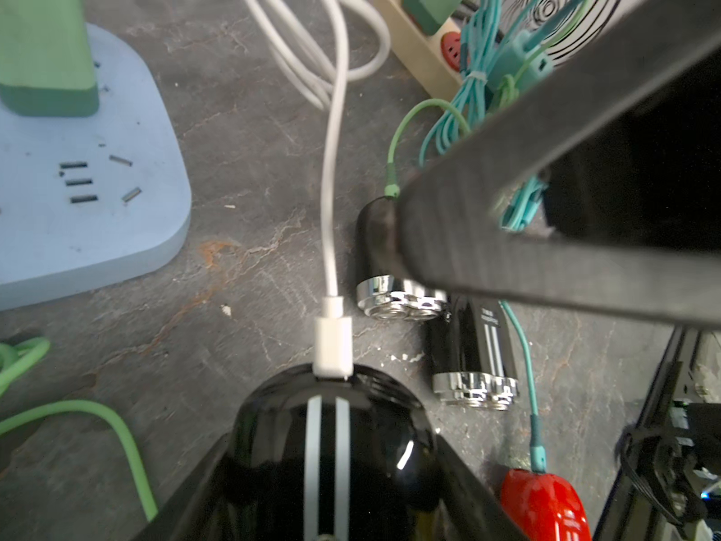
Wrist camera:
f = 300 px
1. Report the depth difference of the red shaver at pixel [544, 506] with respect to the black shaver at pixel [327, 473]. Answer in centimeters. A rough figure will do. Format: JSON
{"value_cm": 11}
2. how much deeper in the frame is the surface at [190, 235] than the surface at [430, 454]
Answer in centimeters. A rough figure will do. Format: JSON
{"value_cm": 7}
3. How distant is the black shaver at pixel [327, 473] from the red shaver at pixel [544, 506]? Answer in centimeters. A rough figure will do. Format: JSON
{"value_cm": 18}
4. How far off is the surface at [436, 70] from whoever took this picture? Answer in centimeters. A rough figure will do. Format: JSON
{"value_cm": 28}
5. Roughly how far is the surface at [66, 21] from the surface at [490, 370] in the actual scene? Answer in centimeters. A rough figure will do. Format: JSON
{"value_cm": 22}
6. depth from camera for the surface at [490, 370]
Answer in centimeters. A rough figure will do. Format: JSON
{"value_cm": 18}
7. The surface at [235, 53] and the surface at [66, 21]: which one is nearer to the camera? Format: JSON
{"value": "surface at [66, 21]"}
